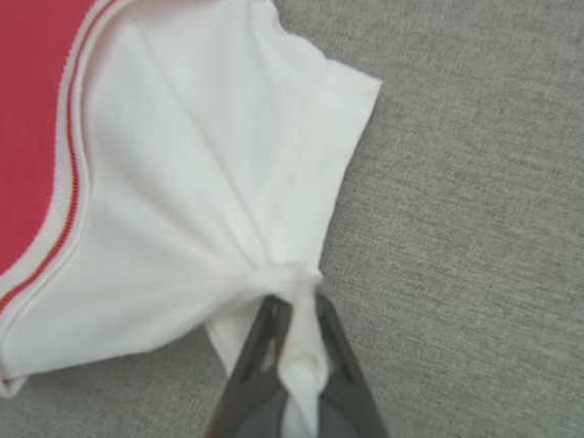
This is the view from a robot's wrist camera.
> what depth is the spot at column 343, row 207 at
15.0 centimeters
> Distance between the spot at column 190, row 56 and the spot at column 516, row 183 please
9.9 centimeters
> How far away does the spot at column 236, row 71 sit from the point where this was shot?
14.4 centimeters
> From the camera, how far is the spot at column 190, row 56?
14.5 centimeters
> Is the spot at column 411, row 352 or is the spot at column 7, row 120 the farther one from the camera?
the spot at column 7, row 120
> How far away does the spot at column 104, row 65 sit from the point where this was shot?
14.3 centimeters
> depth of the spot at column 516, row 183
14.5 centimeters
